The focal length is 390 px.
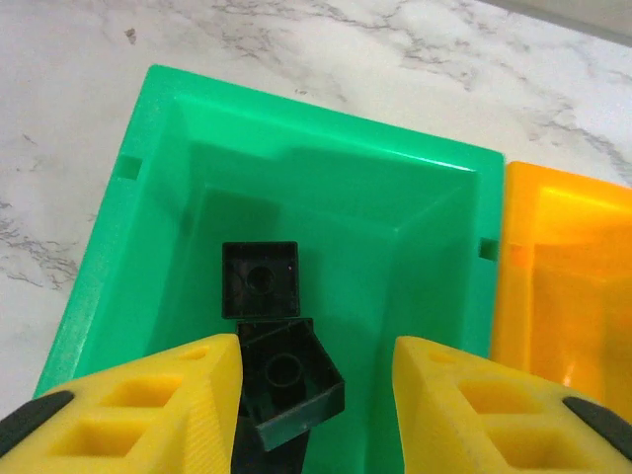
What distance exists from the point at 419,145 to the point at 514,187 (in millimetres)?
35

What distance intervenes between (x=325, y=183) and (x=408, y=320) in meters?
0.07

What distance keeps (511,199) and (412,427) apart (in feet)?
0.27

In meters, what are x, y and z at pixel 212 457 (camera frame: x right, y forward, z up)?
(-0.020, 0.074, -0.043)

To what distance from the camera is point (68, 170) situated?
185 mm

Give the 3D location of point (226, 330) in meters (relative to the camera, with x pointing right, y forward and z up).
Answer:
(-0.040, 0.177, -0.044)

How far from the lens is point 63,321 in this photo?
0.330 ft

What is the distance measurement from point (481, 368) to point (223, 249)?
11.4cm

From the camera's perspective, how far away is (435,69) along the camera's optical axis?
0.23 meters

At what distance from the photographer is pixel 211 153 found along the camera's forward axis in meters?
0.15

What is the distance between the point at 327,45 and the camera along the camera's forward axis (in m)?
0.22

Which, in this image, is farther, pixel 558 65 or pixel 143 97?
pixel 558 65

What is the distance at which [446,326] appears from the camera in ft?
0.41

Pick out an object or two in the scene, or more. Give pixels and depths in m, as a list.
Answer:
- black brick (288,379): 0.140 m

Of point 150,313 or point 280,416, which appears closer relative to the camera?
point 280,416

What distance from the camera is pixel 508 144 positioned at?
0.736 feet

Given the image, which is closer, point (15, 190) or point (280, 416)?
point (280, 416)

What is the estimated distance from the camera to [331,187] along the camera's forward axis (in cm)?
16.1
